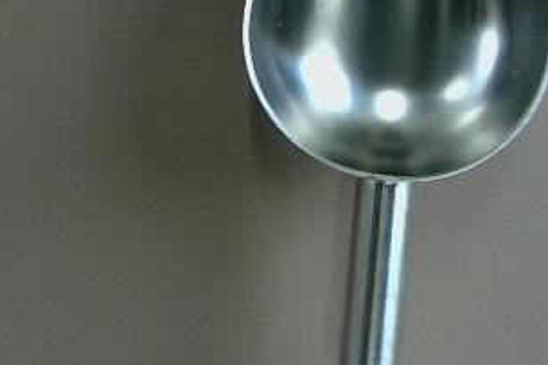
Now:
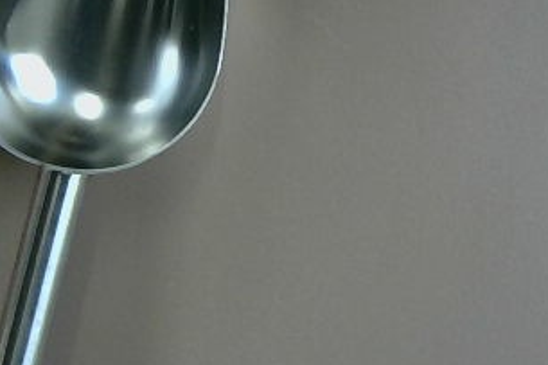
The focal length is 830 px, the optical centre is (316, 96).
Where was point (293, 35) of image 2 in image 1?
out of view
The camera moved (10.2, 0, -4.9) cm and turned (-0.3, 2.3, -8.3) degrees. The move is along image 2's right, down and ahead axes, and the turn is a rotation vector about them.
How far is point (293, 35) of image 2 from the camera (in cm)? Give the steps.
In image 1: out of view, so can't triangulate
Depth: about 35.1 cm
